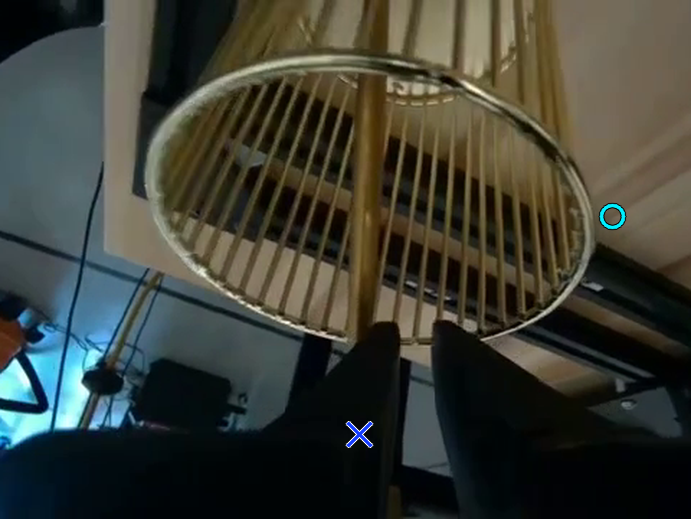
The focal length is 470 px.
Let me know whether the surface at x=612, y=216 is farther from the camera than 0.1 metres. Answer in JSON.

{"value": true}

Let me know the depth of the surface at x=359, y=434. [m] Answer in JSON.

{"value_m": 0.057}

